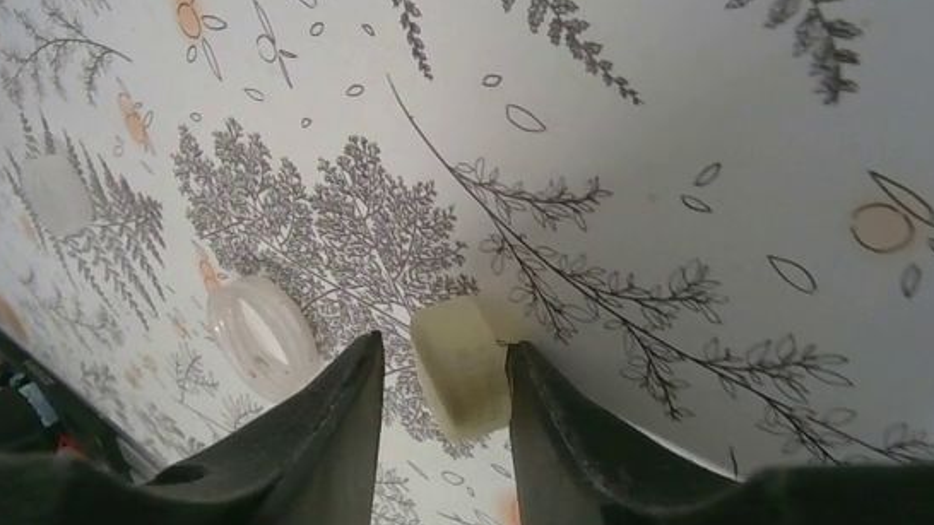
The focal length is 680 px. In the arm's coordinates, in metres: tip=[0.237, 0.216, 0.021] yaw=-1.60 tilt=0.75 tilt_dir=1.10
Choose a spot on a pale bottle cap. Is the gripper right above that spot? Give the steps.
Pale bottle cap: at (462, 368)
Where the gripper would land: (445, 352)
Offset right in the picture: about 0.005 m
Offset up in the picture: about -0.002 m
Picture right, in the arm's axes = (cos(yaw), sin(yaw)) = (cos(-1.60), sin(-1.60)) = (-0.029, -1.000)
Picture up, in the arm's axes = (-sin(yaw), cos(yaw)) = (1.000, -0.029)
Move = offset right * picture right + offset up * picture up = 0.005 * (-0.029, -1.000) + (-0.002) * (1.000, -0.029) = (-0.002, -0.005) m
Goal = tip + move = (0.237, 0.216) + (-0.002, -0.005) = (0.235, 0.211) m
Length of the move = sqrt((-0.002)^2 + (-0.005)^2) = 0.005 m
Lined up (within 0.02 m)? 0.005 < 0.02, so yes
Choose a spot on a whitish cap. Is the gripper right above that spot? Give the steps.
Whitish cap: at (59, 194)
Where the gripper would land: (445, 352)
Offset right in the picture: about -0.231 m
Offset up in the picture: about -0.037 m (as if seen from straight overhead; perspective puts the point's pixel above the landing spot)
Picture right, in the arm's axes = (cos(yaw), sin(yaw)) = (cos(-1.60), sin(-1.60)) = (-0.029, -1.000)
Picture up, in the arm's axes = (-sin(yaw), cos(yaw)) = (1.000, -0.029)
Move = offset right * picture right + offset up * picture up = -0.231 * (-0.029, -1.000) + (-0.037) * (1.000, -0.029) = (-0.030, 0.232) m
Goal = tip + move = (0.237, 0.216) + (-0.030, 0.232) = (0.207, 0.448) m
Length of the move = sqrt((-0.030)^2 + 0.232^2) = 0.234 m
Lined up (within 0.02 m)? 0.234 >= 0.02, so no
